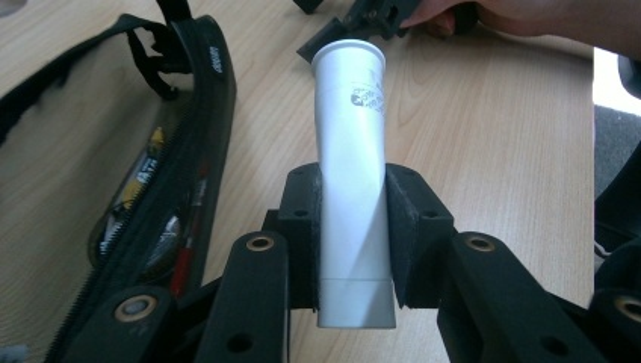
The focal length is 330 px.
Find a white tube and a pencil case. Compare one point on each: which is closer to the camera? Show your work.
White tube: pixel (351, 174), depth ≈ 9.7 cm
Pencil case: pixel (114, 174), depth ≈ 20.7 cm
Compare the depths: 9.7 < 20.7
Closer to the camera: white tube
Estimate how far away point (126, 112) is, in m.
0.23
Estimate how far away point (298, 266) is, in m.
0.08
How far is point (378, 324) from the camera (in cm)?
8.4
